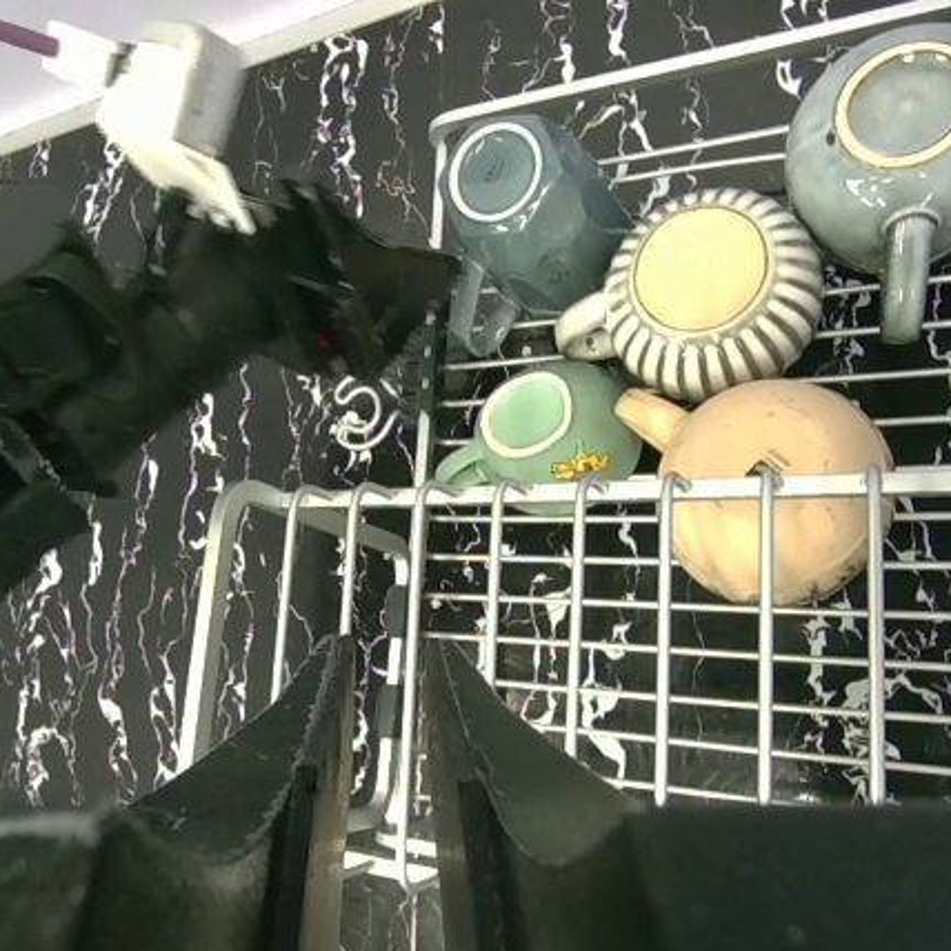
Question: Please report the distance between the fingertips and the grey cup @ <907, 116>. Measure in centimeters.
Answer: 35.4cm.

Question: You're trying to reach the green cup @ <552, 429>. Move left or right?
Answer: Right.

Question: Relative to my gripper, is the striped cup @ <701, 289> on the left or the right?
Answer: Right.

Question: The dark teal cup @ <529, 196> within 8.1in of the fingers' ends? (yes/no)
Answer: No.

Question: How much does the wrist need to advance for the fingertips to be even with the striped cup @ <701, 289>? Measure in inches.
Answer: 10.3in.

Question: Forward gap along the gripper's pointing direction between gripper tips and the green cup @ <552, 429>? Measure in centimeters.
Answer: 24.5cm.

